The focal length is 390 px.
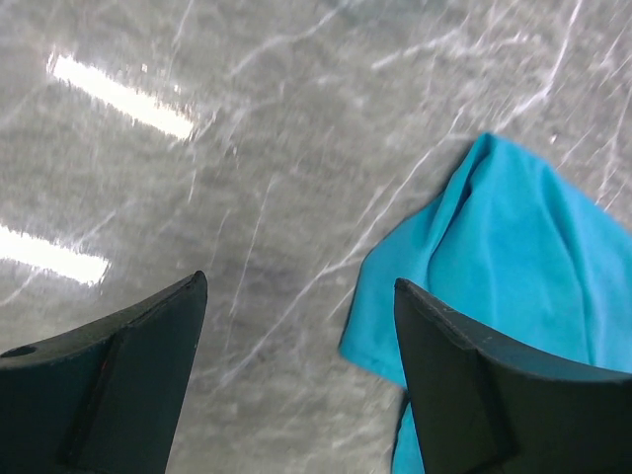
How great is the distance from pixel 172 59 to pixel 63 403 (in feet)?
0.685

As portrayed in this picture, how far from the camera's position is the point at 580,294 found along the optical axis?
0.346m

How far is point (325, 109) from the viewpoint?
0.863ft

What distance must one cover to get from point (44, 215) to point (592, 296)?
435mm

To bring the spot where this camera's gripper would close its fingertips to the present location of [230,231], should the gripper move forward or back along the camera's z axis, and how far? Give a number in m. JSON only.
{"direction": "forward", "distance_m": 0.103}

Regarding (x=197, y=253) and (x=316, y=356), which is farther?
(x=316, y=356)

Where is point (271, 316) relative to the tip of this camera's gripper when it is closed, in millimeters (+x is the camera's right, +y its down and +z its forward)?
(-25, 37, 124)

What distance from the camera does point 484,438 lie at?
0.071 meters

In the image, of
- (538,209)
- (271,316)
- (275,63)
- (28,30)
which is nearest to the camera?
(28,30)

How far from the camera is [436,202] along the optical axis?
299mm

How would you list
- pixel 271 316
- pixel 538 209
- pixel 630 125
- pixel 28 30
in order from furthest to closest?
pixel 630 125 > pixel 538 209 > pixel 271 316 > pixel 28 30

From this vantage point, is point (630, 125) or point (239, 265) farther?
point (630, 125)

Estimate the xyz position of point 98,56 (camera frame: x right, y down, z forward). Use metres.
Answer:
(-0.118, -0.100, 0.209)

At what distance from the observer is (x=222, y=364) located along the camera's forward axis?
0.265 m

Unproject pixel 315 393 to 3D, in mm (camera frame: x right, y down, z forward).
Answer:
(1, 119, 297)

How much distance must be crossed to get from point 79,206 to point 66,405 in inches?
7.13

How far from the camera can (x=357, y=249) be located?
0.291 m

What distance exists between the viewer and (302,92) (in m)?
0.255

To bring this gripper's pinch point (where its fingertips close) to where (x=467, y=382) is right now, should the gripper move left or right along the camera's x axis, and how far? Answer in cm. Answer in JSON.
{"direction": "right", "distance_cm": 3.7}

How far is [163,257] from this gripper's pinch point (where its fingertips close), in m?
0.125

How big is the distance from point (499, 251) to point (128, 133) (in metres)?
0.277

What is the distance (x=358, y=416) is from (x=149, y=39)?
30.7cm

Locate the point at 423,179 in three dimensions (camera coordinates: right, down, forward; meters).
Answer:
(0.085, -0.047, 0.303)

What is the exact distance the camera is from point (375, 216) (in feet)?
0.959

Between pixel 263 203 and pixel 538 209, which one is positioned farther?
pixel 538 209

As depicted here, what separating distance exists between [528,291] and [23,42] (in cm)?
38.7

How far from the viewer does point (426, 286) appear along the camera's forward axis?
299 millimetres
